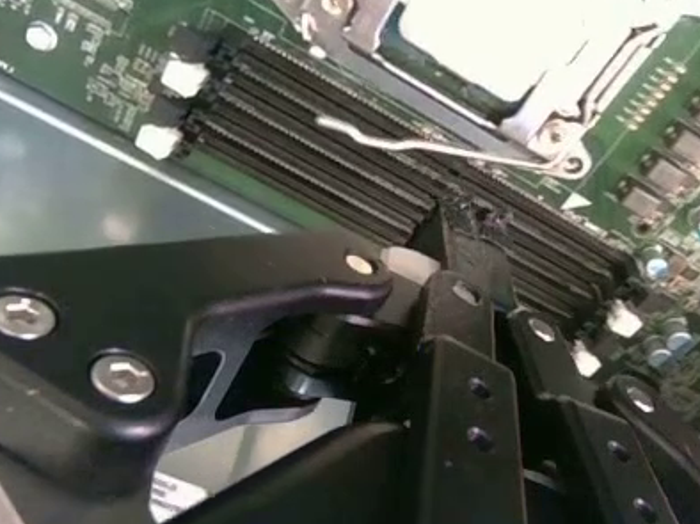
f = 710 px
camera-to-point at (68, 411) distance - 2.6 inches
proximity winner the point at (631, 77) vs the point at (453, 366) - the point at (453, 366)
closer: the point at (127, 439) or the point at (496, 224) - the point at (127, 439)
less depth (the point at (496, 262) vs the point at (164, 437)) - the point at (164, 437)
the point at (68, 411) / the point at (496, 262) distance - 3.7 inches
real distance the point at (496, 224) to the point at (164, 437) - 4.0 inches
